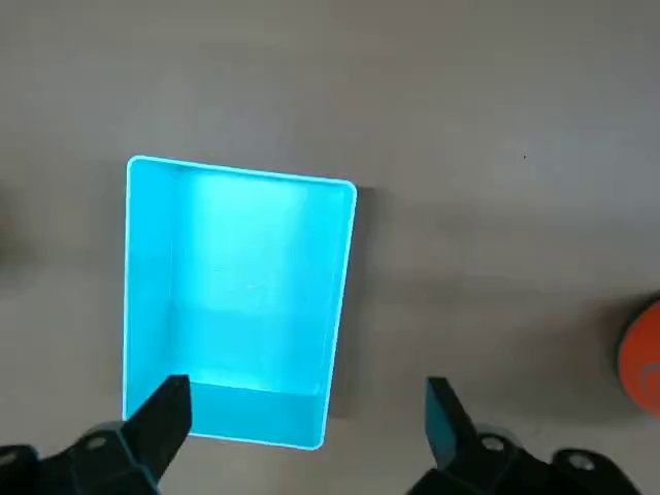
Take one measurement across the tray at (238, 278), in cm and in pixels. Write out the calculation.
Actual size ≈ 33.5 cm
Edges: (211, 437), (244, 169)
Size in the image = √((244 − 211)² + (437 − 169)²) = 270 px
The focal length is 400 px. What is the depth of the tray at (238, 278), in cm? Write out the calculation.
Depth = focal length × actual size ÷ size in the image = 400 × 33.5 ÷ 270 = 49.6 cm
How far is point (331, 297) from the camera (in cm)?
53.8
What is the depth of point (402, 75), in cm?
48.5
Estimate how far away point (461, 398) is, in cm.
57.2
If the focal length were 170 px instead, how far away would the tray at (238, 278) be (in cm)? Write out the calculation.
Depth = focal length × actual size ÷ size in the image = 170 × 33.5 ÷ 270 = 21.1 cm
